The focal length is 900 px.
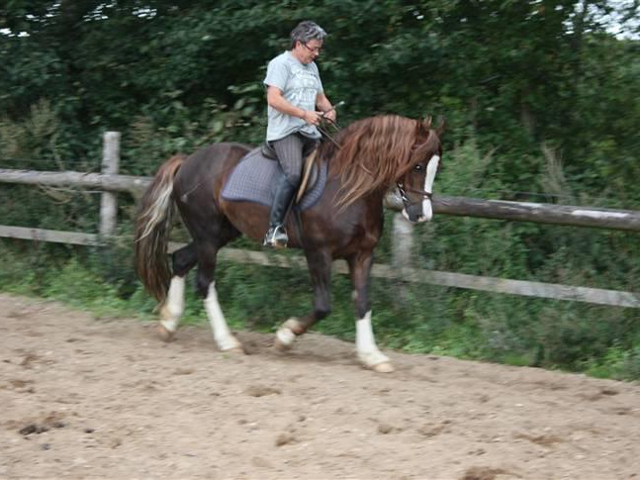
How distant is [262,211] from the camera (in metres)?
7.52

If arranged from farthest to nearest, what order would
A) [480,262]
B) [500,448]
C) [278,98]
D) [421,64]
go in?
[421,64] > [480,262] > [278,98] > [500,448]

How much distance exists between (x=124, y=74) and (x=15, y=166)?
1926mm

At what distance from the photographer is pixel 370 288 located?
861cm

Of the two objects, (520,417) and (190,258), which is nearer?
(520,417)

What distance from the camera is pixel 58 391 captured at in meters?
6.31

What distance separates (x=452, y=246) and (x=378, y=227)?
1561mm

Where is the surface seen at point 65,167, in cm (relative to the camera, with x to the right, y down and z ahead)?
(-325, -92, 1153)

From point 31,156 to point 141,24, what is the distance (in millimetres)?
2365

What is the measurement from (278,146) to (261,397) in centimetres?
217

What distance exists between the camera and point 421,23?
10739mm

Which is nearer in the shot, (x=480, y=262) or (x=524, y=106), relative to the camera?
(x=480, y=262)

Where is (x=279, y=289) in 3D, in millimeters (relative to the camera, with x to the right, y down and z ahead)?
(-401, 489, 8891)

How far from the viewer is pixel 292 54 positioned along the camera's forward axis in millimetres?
7333

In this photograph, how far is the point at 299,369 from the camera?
7.04 meters

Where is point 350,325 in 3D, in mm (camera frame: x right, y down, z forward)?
(290, 803, 8481)

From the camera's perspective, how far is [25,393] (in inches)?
246

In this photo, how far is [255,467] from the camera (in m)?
5.00

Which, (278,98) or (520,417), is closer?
(520,417)

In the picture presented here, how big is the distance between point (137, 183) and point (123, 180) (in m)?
0.25

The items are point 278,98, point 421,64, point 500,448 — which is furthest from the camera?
point 421,64

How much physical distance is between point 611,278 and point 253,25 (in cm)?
519

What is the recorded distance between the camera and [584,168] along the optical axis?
10.3m
